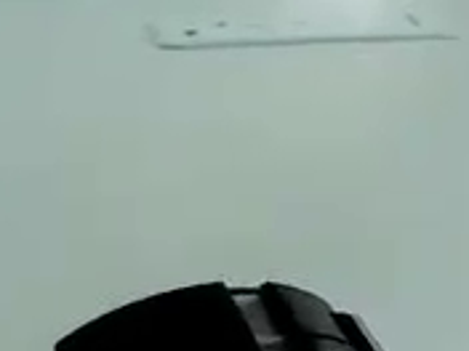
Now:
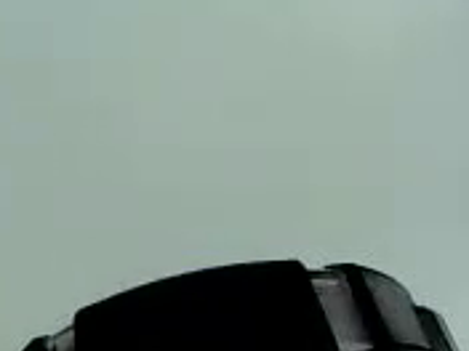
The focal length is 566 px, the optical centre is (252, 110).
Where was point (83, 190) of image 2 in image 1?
[77, 289]
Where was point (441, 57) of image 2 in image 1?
[406, 118]
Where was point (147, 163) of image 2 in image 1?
[134, 258]
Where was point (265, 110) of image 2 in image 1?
[239, 195]
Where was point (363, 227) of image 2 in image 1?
[345, 286]
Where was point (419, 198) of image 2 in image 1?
[397, 251]
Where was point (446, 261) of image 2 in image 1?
[431, 304]
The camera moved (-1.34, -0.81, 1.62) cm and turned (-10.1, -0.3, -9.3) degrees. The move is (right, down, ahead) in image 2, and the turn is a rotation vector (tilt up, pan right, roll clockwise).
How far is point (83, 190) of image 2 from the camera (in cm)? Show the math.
Same point in image 1: (77, 289)
Lens distortion: too large to triangulate
Depth: about 20.0 cm
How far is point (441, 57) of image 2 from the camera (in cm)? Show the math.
Same point in image 1: (406, 118)
Lens distortion: too large to triangulate
Depth: about 34.8 cm
